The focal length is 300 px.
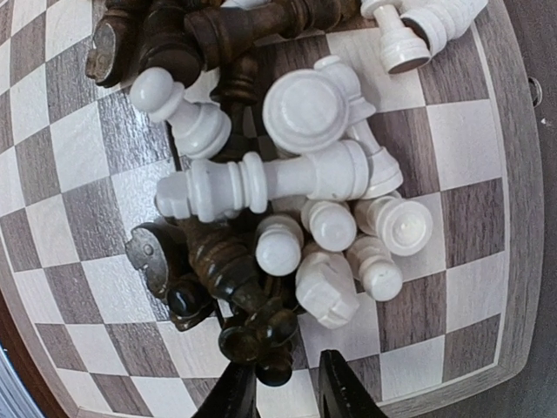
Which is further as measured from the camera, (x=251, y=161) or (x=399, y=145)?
(x=399, y=145)

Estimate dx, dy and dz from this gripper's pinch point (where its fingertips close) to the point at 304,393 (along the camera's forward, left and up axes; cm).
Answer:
(1.8, -0.8, -2.6)

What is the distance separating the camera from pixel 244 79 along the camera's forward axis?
0.08 m

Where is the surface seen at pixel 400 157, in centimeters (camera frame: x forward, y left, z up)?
(9.4, -4.0, 1.7)

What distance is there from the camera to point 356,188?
7.7 centimetres

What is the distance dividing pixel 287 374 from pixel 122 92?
112mm

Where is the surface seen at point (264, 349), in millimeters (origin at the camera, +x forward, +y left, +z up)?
(73, 5, -38)

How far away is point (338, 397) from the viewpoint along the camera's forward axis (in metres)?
0.07

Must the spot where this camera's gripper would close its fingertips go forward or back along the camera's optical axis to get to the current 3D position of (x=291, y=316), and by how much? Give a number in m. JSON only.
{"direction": "back", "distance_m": 0.024}

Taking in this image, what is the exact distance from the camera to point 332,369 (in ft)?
0.26

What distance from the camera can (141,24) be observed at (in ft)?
0.27

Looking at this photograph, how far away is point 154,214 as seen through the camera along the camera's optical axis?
0.329 ft

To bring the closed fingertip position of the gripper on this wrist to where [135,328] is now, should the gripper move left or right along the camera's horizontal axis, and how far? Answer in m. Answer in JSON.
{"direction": "left", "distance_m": 0.066}

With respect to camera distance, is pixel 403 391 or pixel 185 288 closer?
pixel 185 288

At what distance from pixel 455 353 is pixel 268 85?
13.5 centimetres

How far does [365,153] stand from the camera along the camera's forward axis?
80 millimetres

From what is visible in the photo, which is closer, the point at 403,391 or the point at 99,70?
the point at 99,70

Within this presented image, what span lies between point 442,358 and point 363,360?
38 millimetres

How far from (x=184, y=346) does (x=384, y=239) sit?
3.62 inches

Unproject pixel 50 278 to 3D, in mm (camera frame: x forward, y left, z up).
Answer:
(109, 112, -34)

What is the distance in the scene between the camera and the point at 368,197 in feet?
0.27

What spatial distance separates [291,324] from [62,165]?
0.11 metres

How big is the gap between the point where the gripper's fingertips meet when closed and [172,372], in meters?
0.06

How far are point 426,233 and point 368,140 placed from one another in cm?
3.1

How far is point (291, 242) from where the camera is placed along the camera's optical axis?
7.4 cm
